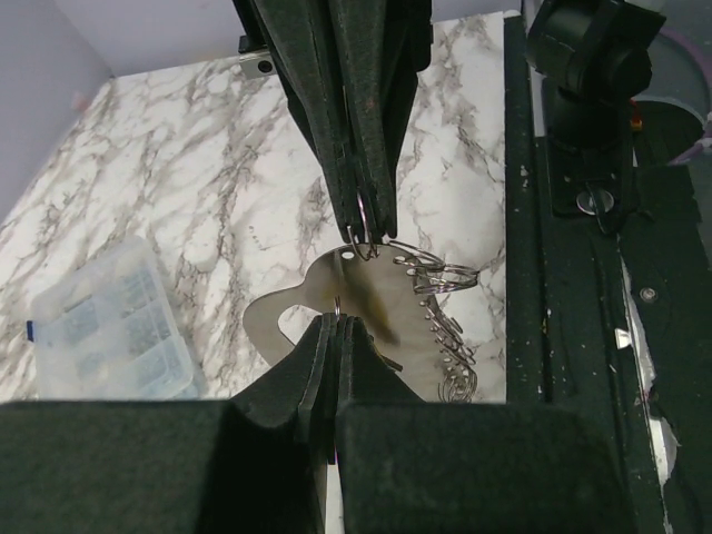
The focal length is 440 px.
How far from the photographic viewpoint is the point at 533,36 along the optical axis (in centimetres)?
35.5

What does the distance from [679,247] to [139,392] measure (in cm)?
46.5

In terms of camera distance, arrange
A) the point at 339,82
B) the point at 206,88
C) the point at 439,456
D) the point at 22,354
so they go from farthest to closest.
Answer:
the point at 206,88, the point at 22,354, the point at 339,82, the point at 439,456

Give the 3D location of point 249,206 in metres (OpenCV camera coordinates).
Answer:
(-0.129, -0.078, 0.512)

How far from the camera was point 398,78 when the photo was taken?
0.166 meters

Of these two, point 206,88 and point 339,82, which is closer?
point 339,82

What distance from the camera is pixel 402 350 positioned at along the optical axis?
0.173m

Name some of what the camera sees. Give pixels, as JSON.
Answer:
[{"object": "flat metal tag", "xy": [295, 302]}, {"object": "keyring", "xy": [439, 273]}]

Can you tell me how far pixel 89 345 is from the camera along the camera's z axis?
1.437ft

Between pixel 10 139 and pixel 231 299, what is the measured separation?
1.672 ft

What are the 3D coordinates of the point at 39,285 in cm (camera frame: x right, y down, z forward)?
(-39.8, 1.6, 53.6)

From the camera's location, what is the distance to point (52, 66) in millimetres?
717

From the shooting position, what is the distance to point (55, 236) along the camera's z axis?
584 millimetres

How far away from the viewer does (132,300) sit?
1.444 ft

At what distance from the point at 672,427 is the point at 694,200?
0.199 metres

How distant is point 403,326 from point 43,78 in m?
0.829

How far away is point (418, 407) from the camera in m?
0.034

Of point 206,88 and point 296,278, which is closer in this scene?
point 296,278
